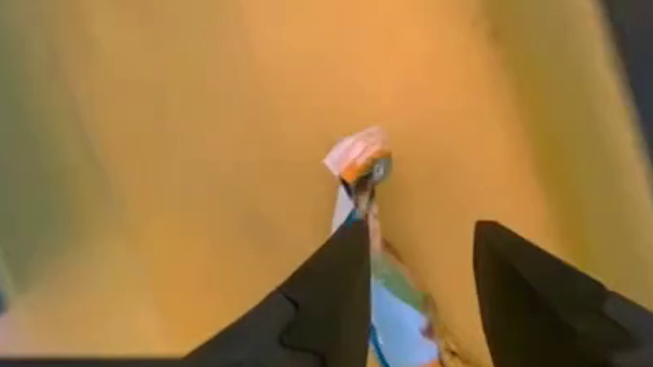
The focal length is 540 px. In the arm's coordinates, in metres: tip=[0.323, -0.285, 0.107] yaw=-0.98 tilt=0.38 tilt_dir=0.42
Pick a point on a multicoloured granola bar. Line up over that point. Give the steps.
Multicoloured granola bar: at (390, 314)
Where the gripper would land: (371, 212)
Gap right in the picture ~ 0.005 m
Gap up in the picture ~ -0.035 m
Picture right, in the arm's axes = (cos(yaw), sin(yaw)) = (cos(-0.98), sin(-0.98)) = (0.557, -0.830)
Picture up, in the arm's axes = (-sin(yaw), cos(yaw)) = (0.830, 0.557)
Move = gap right * picture right + gap up * picture up = 0.005 * (0.557, -0.830) + (-0.035) * (0.830, 0.557) = (-0.026, -0.024) m
Goal = tip + move = (0.323, -0.285) + (-0.026, -0.024) = (0.297, -0.309) m
Length of the move = sqrt((-0.026)**2 + (-0.024)**2) = 0.035 m
Already lined up (within 0.02 m)? 0.035 >= 0.02, so no
